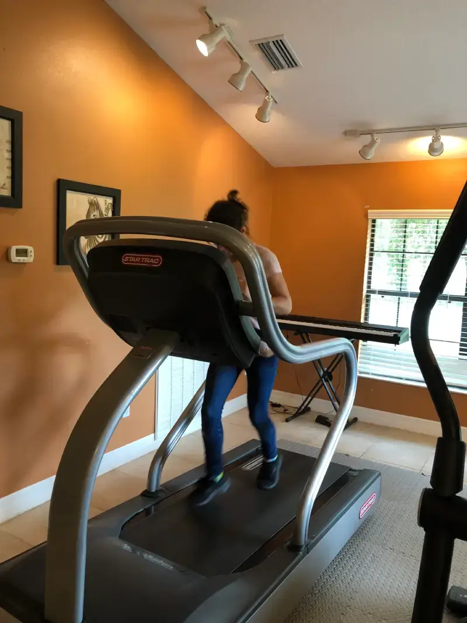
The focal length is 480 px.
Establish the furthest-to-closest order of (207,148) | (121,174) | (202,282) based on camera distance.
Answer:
(207,148) → (121,174) → (202,282)

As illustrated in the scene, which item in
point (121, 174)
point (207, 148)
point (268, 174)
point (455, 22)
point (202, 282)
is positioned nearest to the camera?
point (202, 282)

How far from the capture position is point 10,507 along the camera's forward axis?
8.03 ft

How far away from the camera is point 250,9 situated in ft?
8.23

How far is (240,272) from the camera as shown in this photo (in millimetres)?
2438

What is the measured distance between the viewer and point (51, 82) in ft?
8.07

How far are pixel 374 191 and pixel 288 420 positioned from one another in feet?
6.93

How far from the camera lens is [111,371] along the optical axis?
3.03 metres

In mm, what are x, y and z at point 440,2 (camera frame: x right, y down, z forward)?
(967, -1446, 2238)

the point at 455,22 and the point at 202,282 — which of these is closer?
the point at 202,282

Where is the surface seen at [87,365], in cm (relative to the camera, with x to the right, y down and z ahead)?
(-87, 32, 286)

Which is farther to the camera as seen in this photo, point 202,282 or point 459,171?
point 459,171

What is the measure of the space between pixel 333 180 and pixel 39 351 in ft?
9.67

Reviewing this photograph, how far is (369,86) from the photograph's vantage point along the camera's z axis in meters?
3.01

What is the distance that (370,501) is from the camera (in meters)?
2.53

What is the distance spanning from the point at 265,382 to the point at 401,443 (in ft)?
6.11

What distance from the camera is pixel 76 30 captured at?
2543 millimetres

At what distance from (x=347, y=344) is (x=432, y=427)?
7.85 ft

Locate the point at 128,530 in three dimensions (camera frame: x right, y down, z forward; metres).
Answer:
(-0.45, 0.93, 2.04)

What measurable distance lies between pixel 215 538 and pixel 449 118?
2.97 meters

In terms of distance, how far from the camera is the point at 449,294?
3.89m

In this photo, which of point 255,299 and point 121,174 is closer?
point 255,299

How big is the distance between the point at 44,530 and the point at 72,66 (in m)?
2.39
